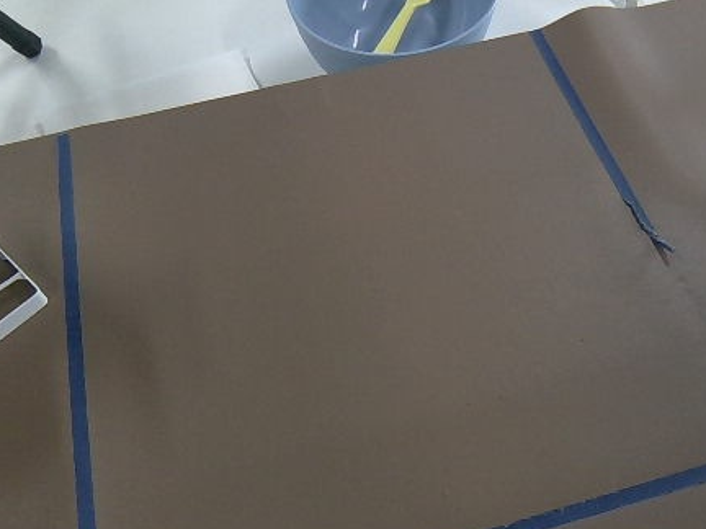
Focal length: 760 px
### What distance is point (142, 351) from the camera at?
Options: 220.5 centimetres | 50.8 centimetres | 24.4 centimetres | 105.9 centimetres
50.8 centimetres

### Estimate depth: point (221, 309).
Options: 32.6 centimetres | 52.2 centimetres
52.2 centimetres

### I need to know which of point (350, 319) and point (656, 10) is farther from the camera.
Options: point (350, 319) | point (656, 10)
point (656, 10)

